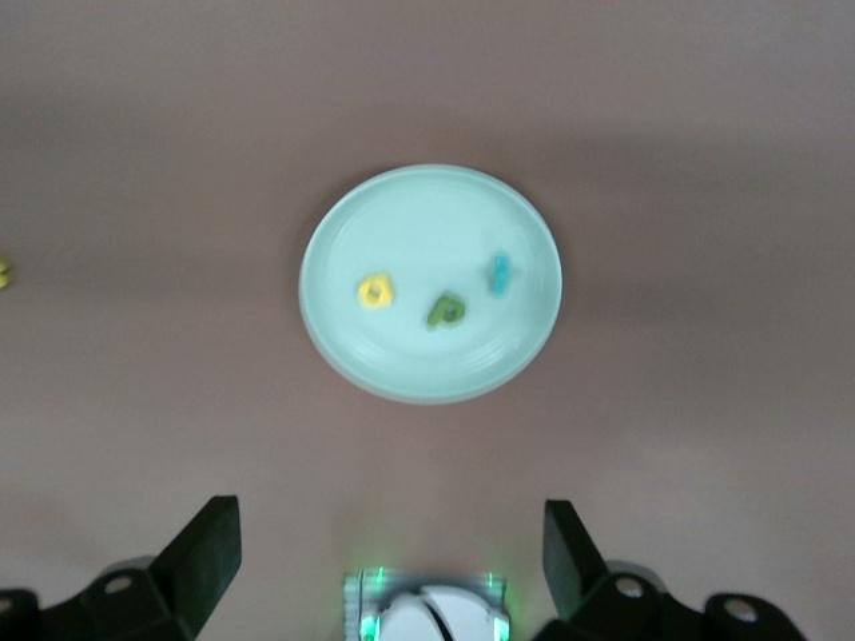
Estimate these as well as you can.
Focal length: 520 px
How far do you have to raise or lower the gripper, in its own frame, to point straight at the green plate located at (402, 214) (inches)? Answer: Up: 4.5 inches.
Still short of the green plate after the jaws advance 7.2 inches straight ahead? (Y/N) Answer: Y.
